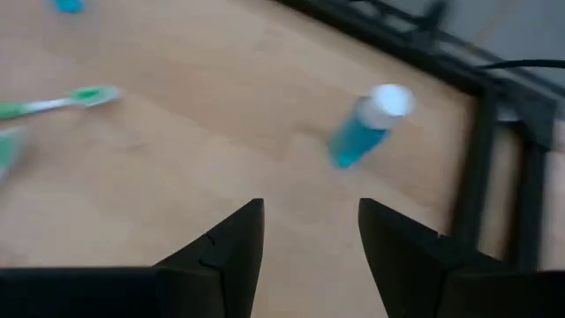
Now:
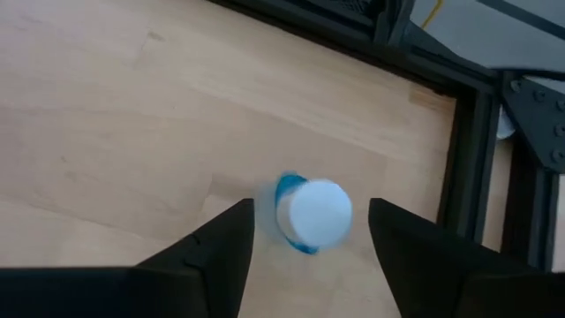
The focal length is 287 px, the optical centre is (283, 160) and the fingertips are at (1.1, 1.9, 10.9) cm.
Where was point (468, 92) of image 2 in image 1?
[480, 90]
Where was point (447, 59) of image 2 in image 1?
[465, 66]
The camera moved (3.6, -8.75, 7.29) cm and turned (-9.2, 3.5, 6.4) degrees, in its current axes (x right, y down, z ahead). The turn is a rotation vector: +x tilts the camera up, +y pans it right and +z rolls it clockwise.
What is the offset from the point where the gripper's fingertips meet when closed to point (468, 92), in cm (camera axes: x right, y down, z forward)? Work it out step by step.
Same point in image 1: (480, 90)
Lens distortion: small
Corrected for the turn = (480, 90) rotated by (9.2, -3.5, -6.4) degrees = (454, 21)
Shift in y = 21 - 92 = -71 px
Pixels from centre = 21 - 160 = -139 px
Depth = (focal length × move down - pixels from centre × move ahead) / shift = (287 × (-8.75) - (-139) × 7.29) / (-71) = (-2511.25 - (-1013.31)) / (-71) = -1497.94 / (-71) = 21.1 cm
Right of the camera = (x - centre x) × depth / focal length = (468 - 283) × 21.1 / 287 = 13.6 cm
Down from the camera = (y - centre y) × depth / focal length = (92 - 160) × 21.1 / 287 = -5.0 cm
Offset = (right, down, depth) - fingertips = (13.6, -5.0, 21.1) - (1.1, 1.9, 10.9) = (12.5, -6.9, 10.2) cm
If I closed now, would that point be between the fingertips? no
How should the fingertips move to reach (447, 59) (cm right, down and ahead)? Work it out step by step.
Same point in image 1: (465, 66)
Lens distortion: small
Corrected for the turn = (465, 66) rotated by (9.2, -3.5, -6.4) degrees = (439, -4)
Shift in y = -4 - 59 = -63 px
Pixels from centre = -4 - 160 = -164 px
Depth = (focal length × move down - pixels from centre × move ahead) / shift = (287 × (-8.75) - (-164) × 7.29) / (-63) = (-2511.25 - (-1195.56)) / (-63) = -1315.69 / (-63) = 20.9 cm
Right of the camera = (x - centre x) × depth / focal length = (447 - 283) × 20.9 / 287 = 11.9 cm
Down from the camera = (y - centre y) × depth / focal length = (59 - 160) × 20.9 / 287 = -7.4 cm
Offset = (right, down, depth) - fingertips = (11.9, -7.4, 20.9) - (1.1, 1.9, 10.9) = (10.8, -9.3, 10.0) cm
If I closed now, would that point be between the fingertips? no
